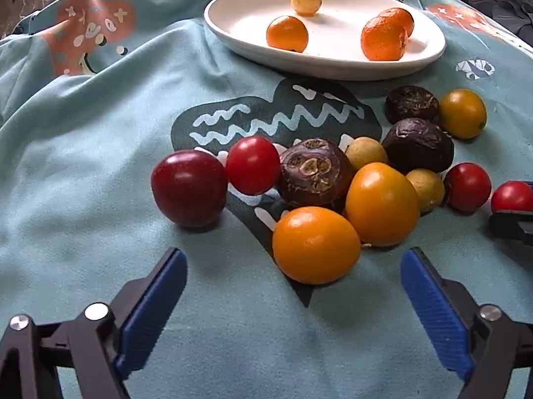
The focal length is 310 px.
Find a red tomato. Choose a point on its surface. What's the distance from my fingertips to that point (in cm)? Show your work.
Where the fingertips would meet: pixel (292, 246), depth ~ 13.1 cm
Red tomato: pixel (253, 160), depth ~ 14.8 cm
Forward = object depth - fingertip depth = 14.8 - 13.1 = 1.7 cm
Right of the fingertips ~ -1.9 cm
Down from the fingertips ~ -3.8 cm
Distance = sqrt(forward**2 + right**2 + down**2) = sqrt(1.7**2 + (-1.9)**2 + (-3.8)**2) = 4.6 cm
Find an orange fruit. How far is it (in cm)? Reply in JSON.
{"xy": [316, 245], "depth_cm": 12.2}
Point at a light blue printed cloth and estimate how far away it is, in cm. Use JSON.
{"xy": [261, 394], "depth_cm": 9.9}
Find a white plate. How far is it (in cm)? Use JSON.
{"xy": [239, 17], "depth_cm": 31.5}
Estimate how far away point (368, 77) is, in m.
0.226
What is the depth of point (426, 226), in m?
0.161
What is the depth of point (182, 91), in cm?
23.3
